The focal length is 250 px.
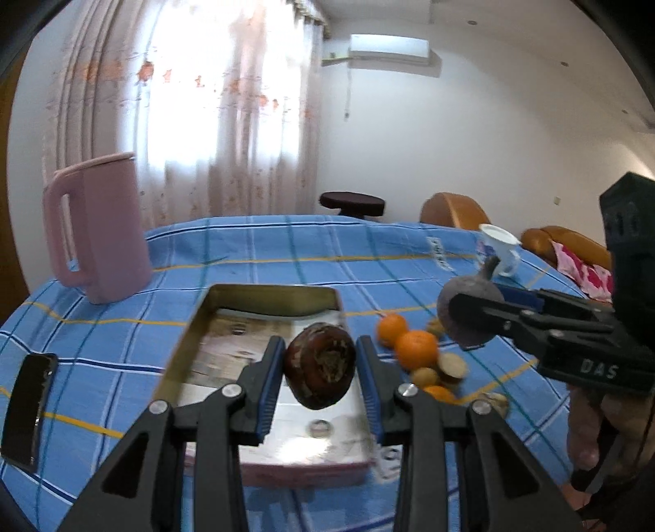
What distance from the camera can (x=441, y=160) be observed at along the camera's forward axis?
214.9cm

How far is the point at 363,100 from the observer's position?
209.4 cm

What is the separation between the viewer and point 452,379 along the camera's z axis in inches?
7.62

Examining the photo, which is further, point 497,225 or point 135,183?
point 497,225

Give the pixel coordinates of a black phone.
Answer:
(27, 409)

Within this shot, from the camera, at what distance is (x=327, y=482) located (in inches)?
4.69

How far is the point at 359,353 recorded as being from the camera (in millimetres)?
107

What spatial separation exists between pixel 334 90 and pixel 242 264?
8.652ft

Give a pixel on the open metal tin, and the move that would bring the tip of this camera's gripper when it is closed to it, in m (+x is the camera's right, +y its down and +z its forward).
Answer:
[186, 340], offset (-0.122, 0.020, 0.070)

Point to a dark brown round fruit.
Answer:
(320, 370)

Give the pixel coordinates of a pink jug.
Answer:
(98, 229)

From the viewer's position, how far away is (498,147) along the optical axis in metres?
1.867

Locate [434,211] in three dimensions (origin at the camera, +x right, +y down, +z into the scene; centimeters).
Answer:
(86.1, -51.6, 170.6)

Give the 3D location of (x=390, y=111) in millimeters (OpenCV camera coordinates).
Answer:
(720, -1728, 2077)

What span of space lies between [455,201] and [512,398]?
1.526 meters

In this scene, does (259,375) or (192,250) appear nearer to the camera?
(259,375)

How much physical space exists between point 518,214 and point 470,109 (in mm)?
1265

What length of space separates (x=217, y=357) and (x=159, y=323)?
0.103 meters

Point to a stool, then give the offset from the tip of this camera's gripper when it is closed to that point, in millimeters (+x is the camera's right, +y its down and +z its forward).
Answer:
[352,203], offset (277, -692, 1930)

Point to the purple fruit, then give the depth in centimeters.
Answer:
(472, 285), 13.3 centimeters

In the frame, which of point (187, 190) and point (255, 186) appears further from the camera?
point (255, 186)

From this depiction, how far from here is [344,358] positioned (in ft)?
0.369

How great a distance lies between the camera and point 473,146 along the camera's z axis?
6.430 feet
